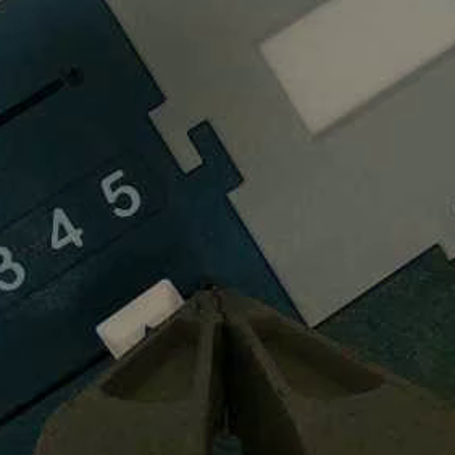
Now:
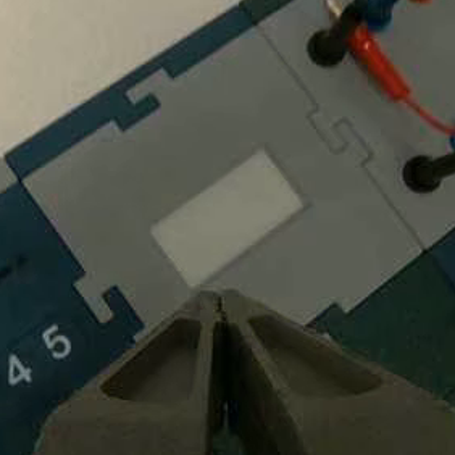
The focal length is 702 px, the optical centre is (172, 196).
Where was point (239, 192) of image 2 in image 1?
[390, 2]
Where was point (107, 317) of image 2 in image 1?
[192, 163]
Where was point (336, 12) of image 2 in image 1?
out of view
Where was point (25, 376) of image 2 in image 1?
[73, 239]
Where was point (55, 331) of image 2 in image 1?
[119, 179]
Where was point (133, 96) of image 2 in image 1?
out of view
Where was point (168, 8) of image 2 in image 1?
out of view
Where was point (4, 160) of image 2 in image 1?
out of view
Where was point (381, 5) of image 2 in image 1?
out of view
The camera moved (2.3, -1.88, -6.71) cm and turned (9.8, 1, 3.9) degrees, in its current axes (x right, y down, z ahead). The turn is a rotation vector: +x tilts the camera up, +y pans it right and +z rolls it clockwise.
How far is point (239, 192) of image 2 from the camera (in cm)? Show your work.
Same point in image 1: (390, 2)
Lens distortion: small
With the camera's turn undone = (390, 2) rotated by (-9.8, -1, -3.9) degrees = (361, 114)
Parallax in x = 361 − 239 = 122 px
Pixels from centre = 361 − 172 = 189 px
Depth = (focal length × move right − pixels from centre × move ahead) ÷ parallax = (702 × 2.3 − 189 × (-6.71)) ÷ 122 = (1614.6 − (-1268.19)) ÷ 122 = 2882.79 ÷ 122 = 23.6 cm
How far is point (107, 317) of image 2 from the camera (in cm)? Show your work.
Same point in image 1: (192, 163)
Lens distortion: small
With the camera's turn undone = (192, 163) rotated by (-9.8, -1, -3.9) degrees = (182, 283)
Parallax in x = 182 − 107 = 75 px
Pixels from centre = 182 − 172 = 10 px
Depth = (focal length × move right − pixels from centre × move ahead) ÷ parallax = (702 × 2.3 − 10 × (-6.71)) ÷ 75 = (1614.6 − (-67.1)) ÷ 75 = 1681.7 ÷ 75 = 22.4 cm
